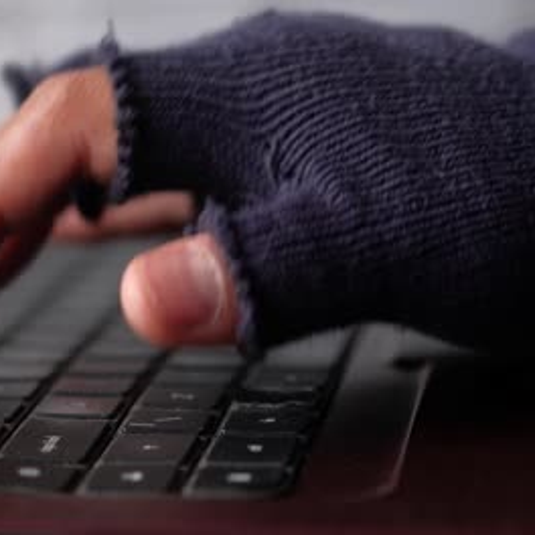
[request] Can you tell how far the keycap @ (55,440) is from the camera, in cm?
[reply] 33.6 cm.
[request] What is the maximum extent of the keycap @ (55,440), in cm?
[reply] 1.5 cm.
